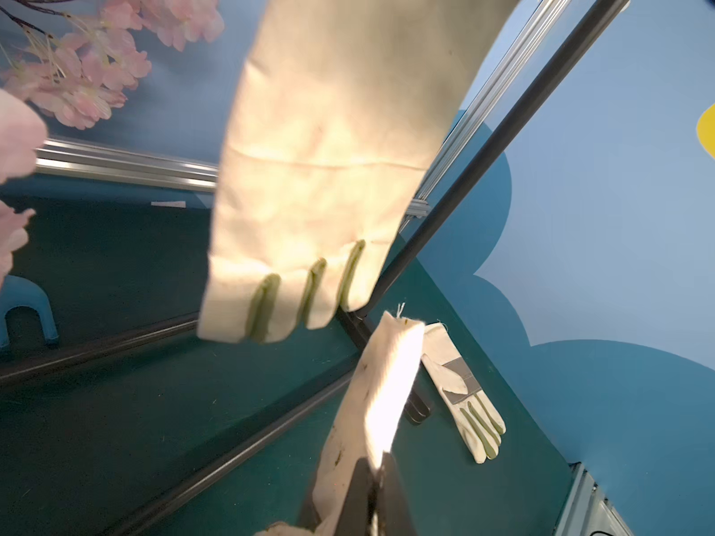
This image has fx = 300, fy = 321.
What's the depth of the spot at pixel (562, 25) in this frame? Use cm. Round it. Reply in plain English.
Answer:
The range from the camera to the spot at pixel (562, 25) is 60 cm.
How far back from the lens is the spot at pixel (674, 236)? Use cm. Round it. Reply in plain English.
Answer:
Along the camera's viewing axis, the spot at pixel (674, 236) is 50 cm out.
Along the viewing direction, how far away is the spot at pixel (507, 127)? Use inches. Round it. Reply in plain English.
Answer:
The camera sees the spot at pixel (507, 127) at a depth of 13 in.
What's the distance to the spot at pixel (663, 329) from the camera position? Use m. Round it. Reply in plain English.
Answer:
The spot at pixel (663, 329) is at a depth of 0.52 m.
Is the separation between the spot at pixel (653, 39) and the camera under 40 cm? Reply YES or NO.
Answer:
NO
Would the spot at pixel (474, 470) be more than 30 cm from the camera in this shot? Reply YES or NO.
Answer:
YES
